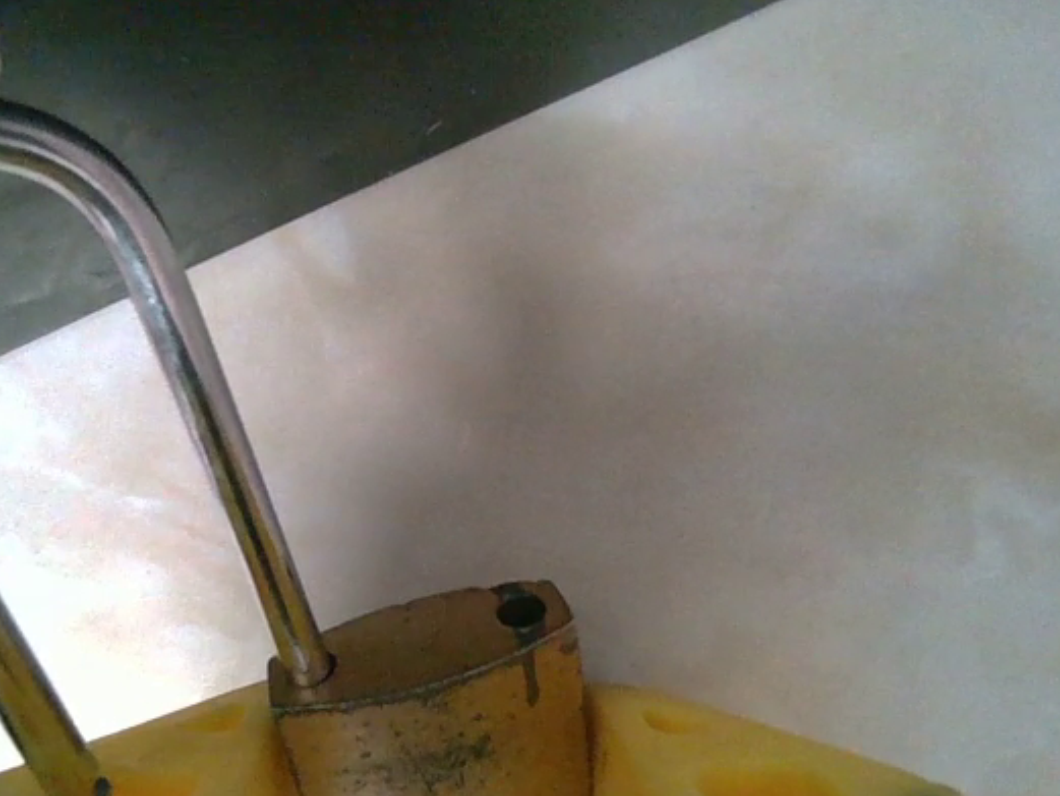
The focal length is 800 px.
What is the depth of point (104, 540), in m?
0.104
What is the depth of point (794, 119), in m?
0.088
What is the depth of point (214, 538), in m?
0.101
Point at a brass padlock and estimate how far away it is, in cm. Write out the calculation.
Location: (436, 754)
Endpoints: (293, 771), (582, 695)
Apparent span = √((582 - 293)² + (771 - 695)²) = 299 px
Physical span ≈ 3.0 cm
Distance = focal length · physical span / apparent span = 800 · 3.0 / 299 = 8.0 cm
